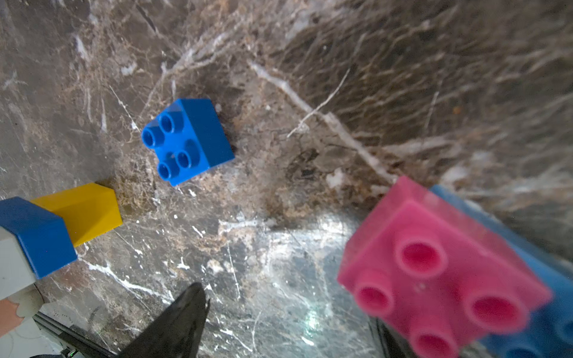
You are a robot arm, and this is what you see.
Report the horizontal and vertical correction that brings the gripper in line with the small blue brick at (183, 134). Left: 5 cm and up: 6 cm.
Find the depth of the small blue brick at (183, 134). 9 cm.
